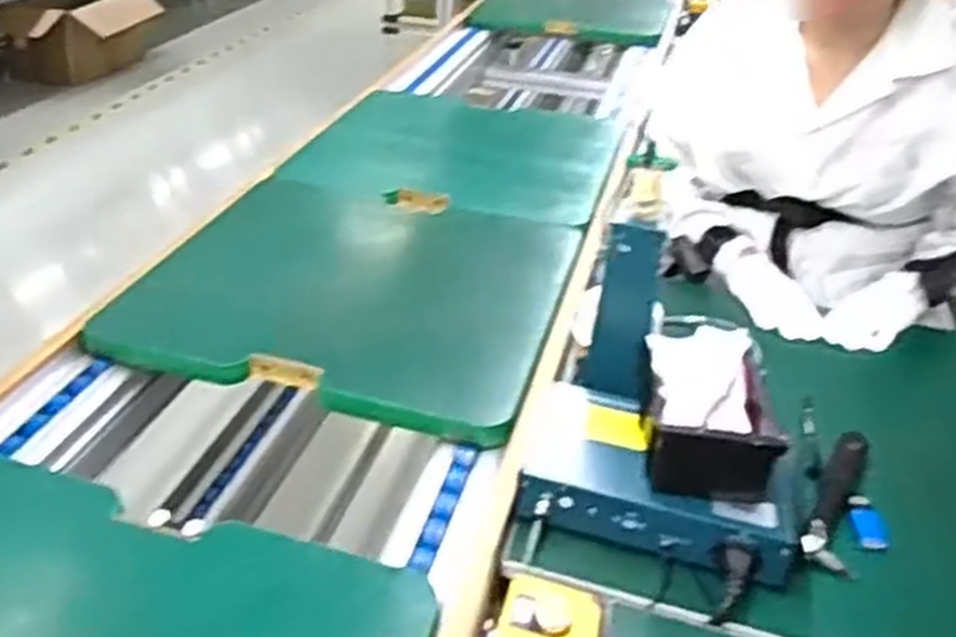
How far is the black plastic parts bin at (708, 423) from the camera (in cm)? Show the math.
Endpoints: (714, 324), (714, 500)
True size ≈ 16.1 cm
Size in the image = 500 − 324 = 176 px
Focal length ≈ 970 px
Depth = focal length × true size ÷ size in the image = 970 × 16.1 ÷ 176 = 88.7 cm
